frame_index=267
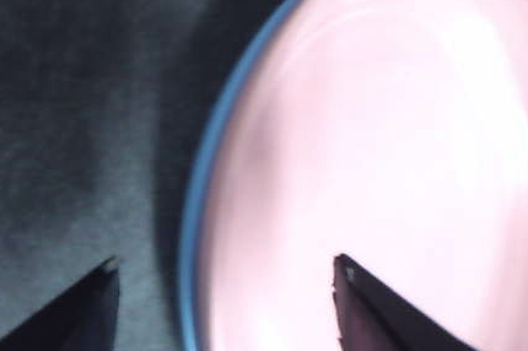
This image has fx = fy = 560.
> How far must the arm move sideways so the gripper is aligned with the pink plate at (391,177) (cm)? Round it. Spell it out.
Right by six centimetres.
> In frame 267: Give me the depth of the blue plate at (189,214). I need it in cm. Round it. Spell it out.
Fourteen centimetres.
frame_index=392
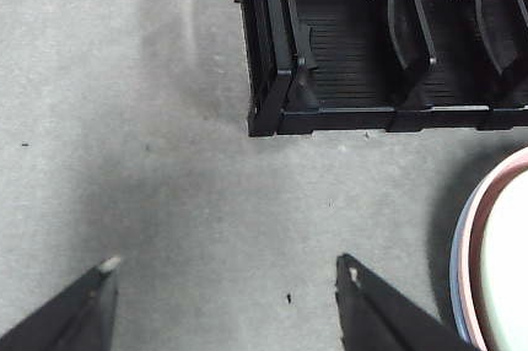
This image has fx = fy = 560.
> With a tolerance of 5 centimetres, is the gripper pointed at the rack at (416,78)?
No.
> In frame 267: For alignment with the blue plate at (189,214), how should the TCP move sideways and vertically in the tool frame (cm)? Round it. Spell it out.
Left by one centimetre, up by one centimetre.
